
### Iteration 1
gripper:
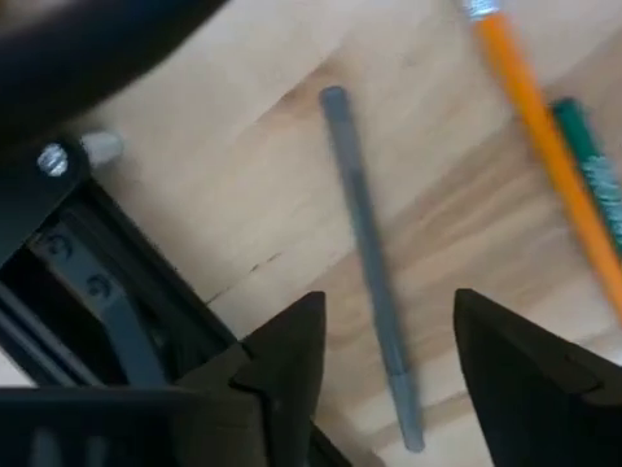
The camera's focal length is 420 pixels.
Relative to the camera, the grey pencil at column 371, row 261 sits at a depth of 16.3cm.
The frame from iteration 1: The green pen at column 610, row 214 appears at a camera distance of 12.7cm.

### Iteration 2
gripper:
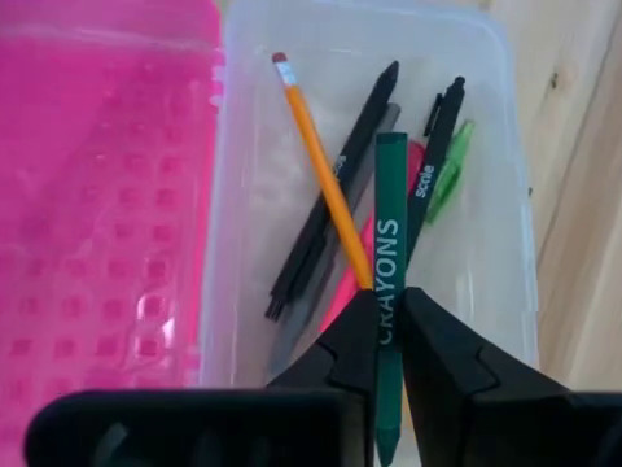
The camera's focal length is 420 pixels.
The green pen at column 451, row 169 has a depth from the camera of 20.2cm.
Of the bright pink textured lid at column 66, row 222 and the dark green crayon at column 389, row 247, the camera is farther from the bright pink textured lid.
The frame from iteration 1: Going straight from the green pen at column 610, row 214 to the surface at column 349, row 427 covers 14.6cm.
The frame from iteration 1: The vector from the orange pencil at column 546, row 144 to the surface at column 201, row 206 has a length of 13.0cm.
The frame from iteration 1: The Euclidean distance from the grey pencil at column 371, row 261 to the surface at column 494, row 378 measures 8.7cm.
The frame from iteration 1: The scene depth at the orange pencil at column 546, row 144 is 12.5cm.
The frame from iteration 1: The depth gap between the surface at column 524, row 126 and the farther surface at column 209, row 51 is 2.4cm.
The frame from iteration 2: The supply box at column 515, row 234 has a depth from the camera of 20.7cm.
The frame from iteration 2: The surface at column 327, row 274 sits 19.2cm from the camera.
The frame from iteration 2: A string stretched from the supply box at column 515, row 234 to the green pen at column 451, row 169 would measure 4.9cm.
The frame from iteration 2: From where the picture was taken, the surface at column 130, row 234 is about 20.0cm away.
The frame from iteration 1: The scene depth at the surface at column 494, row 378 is 7.8cm.
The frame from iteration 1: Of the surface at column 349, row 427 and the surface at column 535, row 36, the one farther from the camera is the surface at column 349, row 427.
